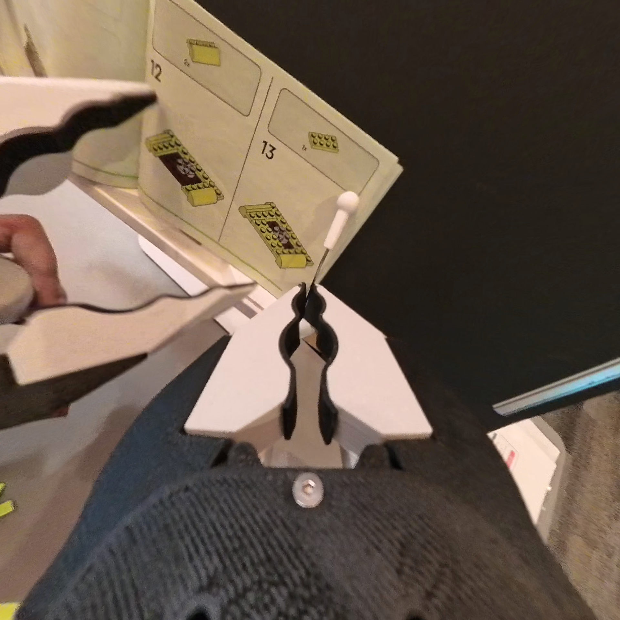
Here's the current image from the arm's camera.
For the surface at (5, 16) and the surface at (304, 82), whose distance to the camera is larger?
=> Farther: the surface at (5, 16)
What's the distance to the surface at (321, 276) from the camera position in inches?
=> Roughly 6.0 inches.
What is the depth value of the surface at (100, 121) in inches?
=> It's 4.4 inches away.
